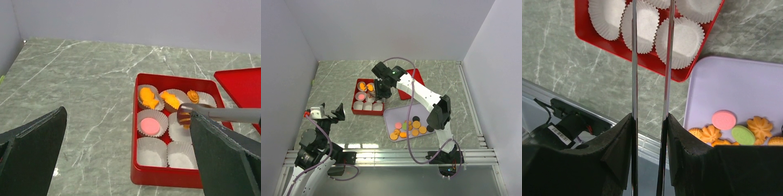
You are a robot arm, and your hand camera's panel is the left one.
Judging from the image, how far is the surface at (43, 95) from the brown-and-orange cookie seen at (183, 117)? Don't use digits. thirty-four centimetres
Which of these is closer to the viewer: the brown-and-orange cookie seen at (183, 117) or the surface at (43, 95)? the brown-and-orange cookie seen at (183, 117)
How far off is the surface at (127, 192) from whoever took this picture? Don't use digits. thirty-nine centimetres
What depth does the camera see the surface at (175, 71) at? Don't use digits. sixty-five centimetres
the depth at the surface at (102, 68)? Don't use digits. sixty-three centimetres
How far is it from the surface at (207, 42) over to the surface at (221, 68)? Don't use digits. twelve centimetres
What is the Euclidean distance between the surface at (102, 68) and the surface at (127, 192)? Don't use digits. thirty-five centimetres
what is distance of the surface at (221, 68) to the camera
Don't use digits. sixty-nine centimetres
